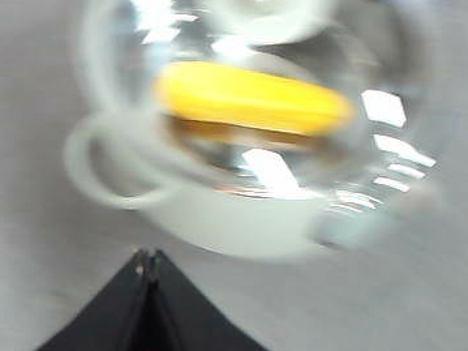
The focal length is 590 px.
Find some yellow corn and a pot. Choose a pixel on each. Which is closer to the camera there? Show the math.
Yellow corn: at (256, 98), depth ≈ 41.8 cm
Pot: at (244, 215), depth ≈ 36.3 cm
Depths: 36.3 < 41.8
Closer: pot
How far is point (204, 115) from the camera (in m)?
0.429
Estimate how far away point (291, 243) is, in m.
0.395
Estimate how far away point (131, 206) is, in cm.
36.1
